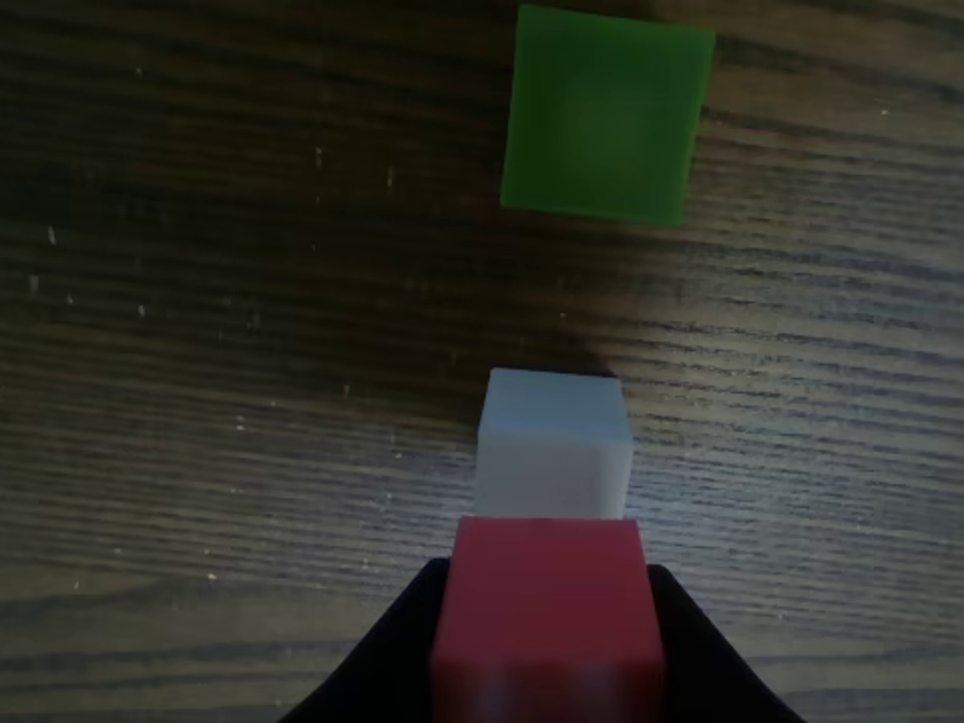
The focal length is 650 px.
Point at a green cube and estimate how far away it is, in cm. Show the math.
Location: (613, 71)
Edges: (512, 104), (695, 127)
Apparent size = sqrt((695 - 512)**2 + (127 - 104)**2) = 184 px
Physical size ~ 2.5 cm
Distance = focal length * physical size / apparent size = 650 * 2.5 / 184 = 8.8 cm
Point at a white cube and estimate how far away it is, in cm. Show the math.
Location: (555, 434)
Edges: (478, 441), (630, 449)
Apparent size = sqrt((630 - 478)**2 + (449 - 441)**2) = 152 px
Physical size ~ 2.5 cm
Distance = focal length * physical size / apparent size = 650 * 2.5 / 152 = 10.7 cm
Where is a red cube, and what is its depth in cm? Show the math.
Location: (549, 649)
Edges: (440, 620), (655, 620)
Apparent size = 655 - 440 = 215 px
Physical size ~ 2.5 cm
Distance = focal length * physical size / apparent size = 650 * 2.5 / 215 = 7.6 cm
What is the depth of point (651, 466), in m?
0.138
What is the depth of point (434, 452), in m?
0.138
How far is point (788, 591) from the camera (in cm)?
15.1
